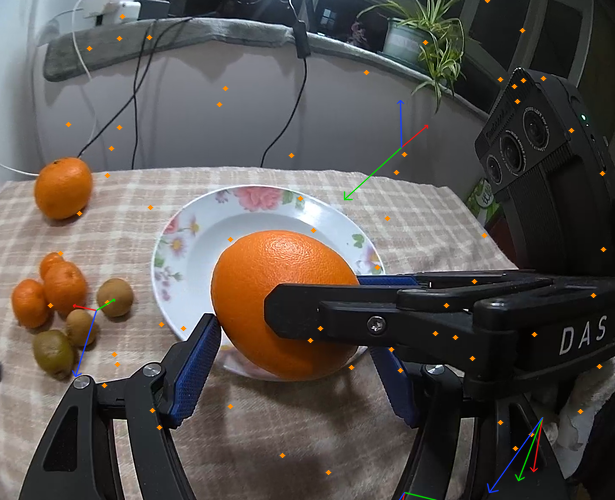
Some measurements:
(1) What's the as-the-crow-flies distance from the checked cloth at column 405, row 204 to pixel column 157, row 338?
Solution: Roughly 36.0 centimeters
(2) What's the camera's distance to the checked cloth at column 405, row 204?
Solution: Roughly 37.5 centimeters
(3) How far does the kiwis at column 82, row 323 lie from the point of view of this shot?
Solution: Roughly 12.0 centimeters
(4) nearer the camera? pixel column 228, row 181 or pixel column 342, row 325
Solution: Pixel column 342, row 325
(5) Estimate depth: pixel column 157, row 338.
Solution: Roughly 15.2 centimeters
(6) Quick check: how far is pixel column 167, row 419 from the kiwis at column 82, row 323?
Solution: Roughly 12.9 centimeters
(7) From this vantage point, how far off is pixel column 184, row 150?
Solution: Roughly 41.8 centimeters
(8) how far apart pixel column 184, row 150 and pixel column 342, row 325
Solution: Roughly 46.7 centimeters
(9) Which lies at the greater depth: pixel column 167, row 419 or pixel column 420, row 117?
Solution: Pixel column 420, row 117
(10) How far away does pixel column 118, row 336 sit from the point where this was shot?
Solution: Roughly 14.1 centimeters
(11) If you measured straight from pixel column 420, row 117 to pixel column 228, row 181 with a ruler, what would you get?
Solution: Roughly 47.0 centimeters
